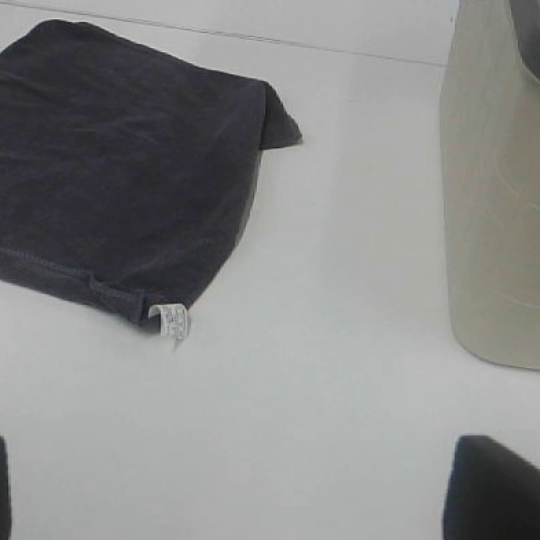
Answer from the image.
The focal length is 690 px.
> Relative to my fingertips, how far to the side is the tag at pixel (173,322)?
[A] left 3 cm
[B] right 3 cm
A
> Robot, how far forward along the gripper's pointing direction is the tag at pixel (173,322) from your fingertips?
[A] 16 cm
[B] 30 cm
B
